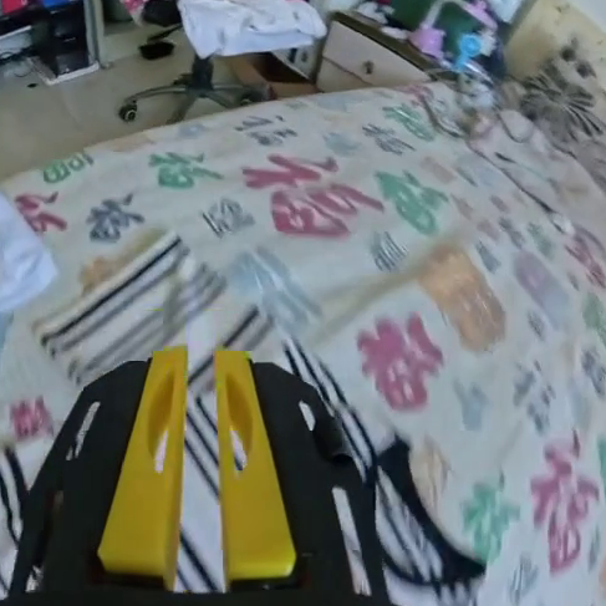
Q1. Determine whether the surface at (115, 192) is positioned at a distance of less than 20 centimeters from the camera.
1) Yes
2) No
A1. 2)

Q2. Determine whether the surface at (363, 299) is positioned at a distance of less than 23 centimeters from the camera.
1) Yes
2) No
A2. 2)

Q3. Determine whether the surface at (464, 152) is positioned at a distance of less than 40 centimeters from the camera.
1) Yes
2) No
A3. 2)

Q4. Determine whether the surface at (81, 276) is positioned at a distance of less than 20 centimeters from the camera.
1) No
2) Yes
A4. 1)

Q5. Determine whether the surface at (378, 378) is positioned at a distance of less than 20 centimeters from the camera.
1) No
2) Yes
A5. 1)

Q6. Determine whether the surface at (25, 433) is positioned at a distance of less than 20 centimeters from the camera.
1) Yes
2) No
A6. 2)

